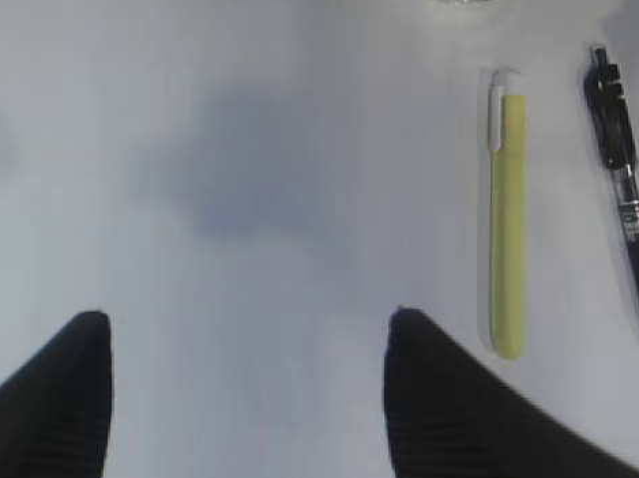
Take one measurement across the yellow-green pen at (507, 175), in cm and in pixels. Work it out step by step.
Physical size: about 13.1 cm
Opposite edges: (507, 71), (507, 358)
Size in the image = 358 - 71 = 287 px
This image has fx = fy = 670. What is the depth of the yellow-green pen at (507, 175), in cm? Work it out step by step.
Depth = focal length * physical size / size in the image = 670 * 13.1 / 287 = 30.6 cm
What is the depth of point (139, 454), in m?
0.260
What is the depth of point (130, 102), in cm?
27.2
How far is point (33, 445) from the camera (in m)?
0.080
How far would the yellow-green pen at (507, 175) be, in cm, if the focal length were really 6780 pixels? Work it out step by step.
Depth = focal length * physical size / size in the image = 6780 * 13.1 / 287 = 309.5 cm
